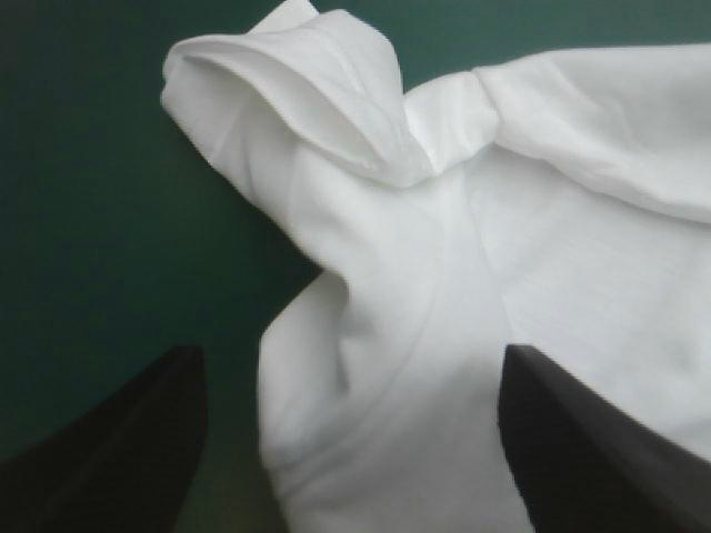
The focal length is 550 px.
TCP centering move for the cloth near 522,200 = 5.5cm right / 2.0cm up
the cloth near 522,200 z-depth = 18.0cm
